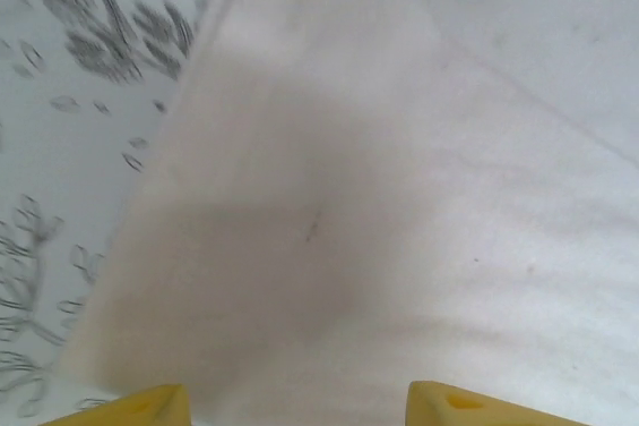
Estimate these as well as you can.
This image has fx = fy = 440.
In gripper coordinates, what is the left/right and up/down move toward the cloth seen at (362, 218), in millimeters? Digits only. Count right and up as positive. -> 19, 23
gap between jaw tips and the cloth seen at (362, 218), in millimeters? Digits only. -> 55
